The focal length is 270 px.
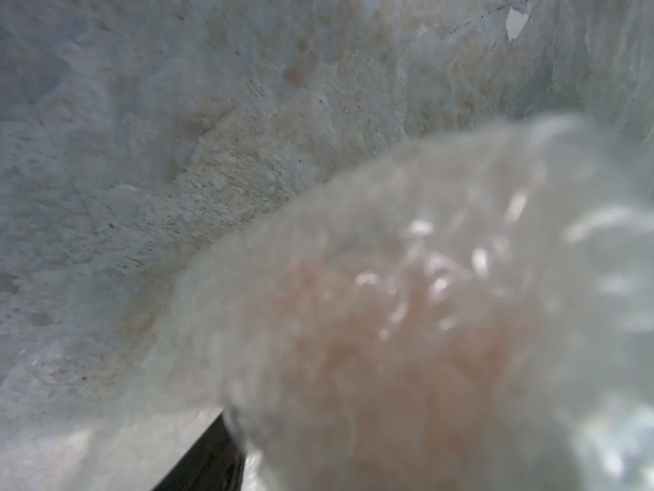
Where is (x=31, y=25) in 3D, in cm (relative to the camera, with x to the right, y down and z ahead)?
(-8.1, -5.7, 8.1)

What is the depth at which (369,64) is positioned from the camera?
0.122 m

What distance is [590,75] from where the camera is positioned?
0.195 metres

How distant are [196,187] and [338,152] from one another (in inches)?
2.37

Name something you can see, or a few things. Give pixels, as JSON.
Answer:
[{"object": "bubble wrap", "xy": [593, 254]}, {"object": "mug", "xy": [380, 360]}]

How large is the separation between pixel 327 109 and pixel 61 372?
0.442ft

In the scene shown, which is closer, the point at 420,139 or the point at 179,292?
the point at 179,292

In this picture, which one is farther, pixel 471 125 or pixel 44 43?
pixel 471 125

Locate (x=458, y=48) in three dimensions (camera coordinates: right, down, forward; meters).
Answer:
(0.069, -0.096, 0.140)

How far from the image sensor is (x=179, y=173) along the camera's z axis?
10.2cm

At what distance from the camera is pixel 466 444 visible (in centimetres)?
7.1

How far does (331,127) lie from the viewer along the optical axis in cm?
12.1

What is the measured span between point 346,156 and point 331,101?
0.022 meters

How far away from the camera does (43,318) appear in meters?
0.095

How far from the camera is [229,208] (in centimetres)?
11.2

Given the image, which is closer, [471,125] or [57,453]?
[57,453]

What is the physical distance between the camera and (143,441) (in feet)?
0.384

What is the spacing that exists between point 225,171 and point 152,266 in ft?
0.140
